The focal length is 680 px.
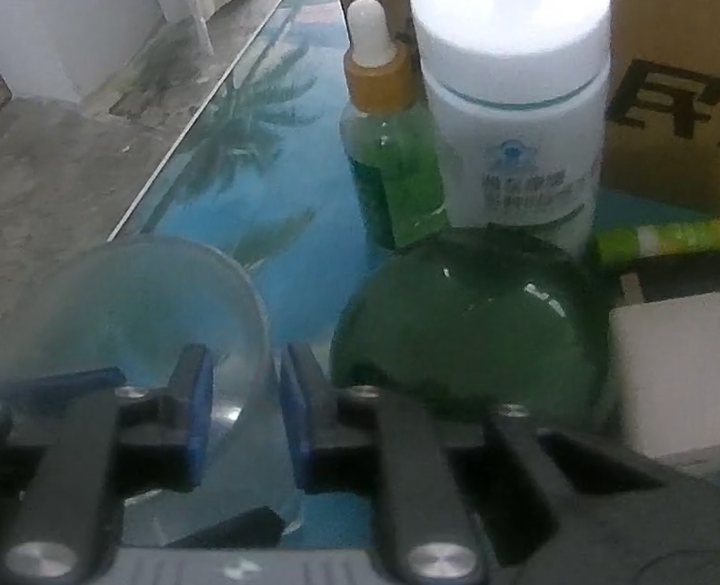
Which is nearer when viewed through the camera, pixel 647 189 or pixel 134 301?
pixel 134 301

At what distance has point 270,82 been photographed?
309 mm

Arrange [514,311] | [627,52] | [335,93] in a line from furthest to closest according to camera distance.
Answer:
1. [335,93]
2. [627,52]
3. [514,311]

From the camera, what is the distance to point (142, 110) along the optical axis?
42.53 inches

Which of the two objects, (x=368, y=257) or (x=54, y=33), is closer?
(x=368, y=257)

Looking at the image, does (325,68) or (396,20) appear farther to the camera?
(325,68)

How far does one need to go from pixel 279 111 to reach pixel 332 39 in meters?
0.056

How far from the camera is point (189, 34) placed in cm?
116.8

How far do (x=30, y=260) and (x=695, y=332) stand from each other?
94.8 centimetres

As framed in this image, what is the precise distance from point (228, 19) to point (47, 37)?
1.165ft

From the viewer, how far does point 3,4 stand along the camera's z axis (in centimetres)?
96.1

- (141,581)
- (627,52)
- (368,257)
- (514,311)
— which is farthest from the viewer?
(368,257)

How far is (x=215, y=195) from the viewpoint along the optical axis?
0.890 feet

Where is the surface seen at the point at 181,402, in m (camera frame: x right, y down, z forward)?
(-0.026, 0.017, 0.097)

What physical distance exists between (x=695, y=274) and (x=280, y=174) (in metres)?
0.167

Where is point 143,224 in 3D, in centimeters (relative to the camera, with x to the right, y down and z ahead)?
(-8.8, -2.7, 26.6)

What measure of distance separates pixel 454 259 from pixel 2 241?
3.211 ft

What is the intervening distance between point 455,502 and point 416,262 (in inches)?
4.42

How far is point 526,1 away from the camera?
15.1 centimetres

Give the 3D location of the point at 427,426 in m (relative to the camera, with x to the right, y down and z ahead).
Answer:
(0.009, 0.018, 0.090)

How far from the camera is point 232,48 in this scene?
113.5 centimetres

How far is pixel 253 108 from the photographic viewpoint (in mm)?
301

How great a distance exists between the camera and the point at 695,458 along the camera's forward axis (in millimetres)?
172
